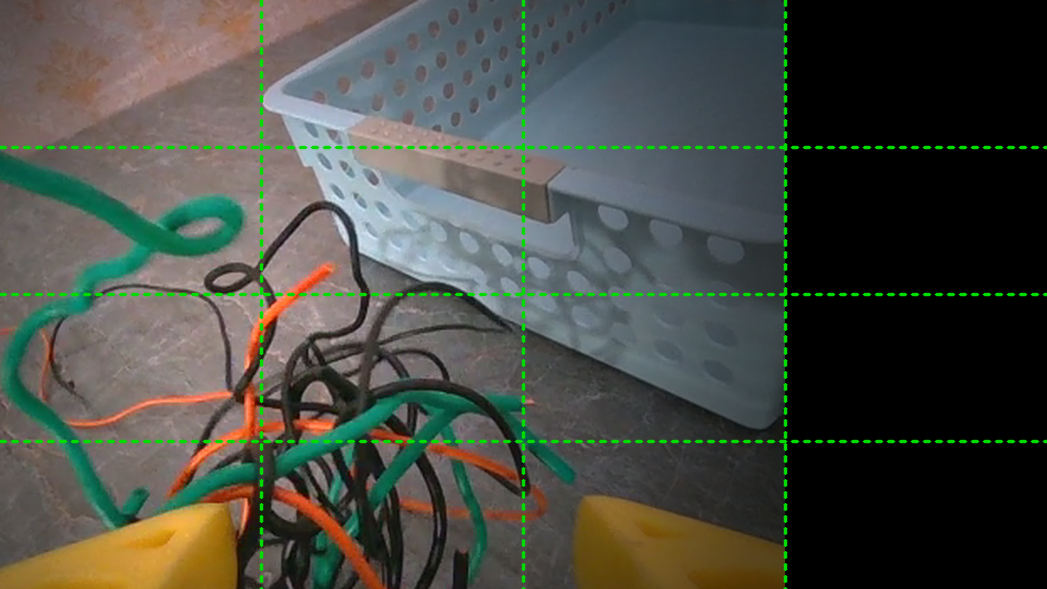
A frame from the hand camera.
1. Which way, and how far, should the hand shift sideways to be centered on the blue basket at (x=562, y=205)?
Measured sideways from the fingers, the position of the blue basket at (x=562, y=205) is 4.1 centimetres right.
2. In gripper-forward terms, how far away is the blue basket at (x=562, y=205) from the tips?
Depth-wise, along the approach, the blue basket at (x=562, y=205) lies in front of the fingers by 9.3 centimetres.
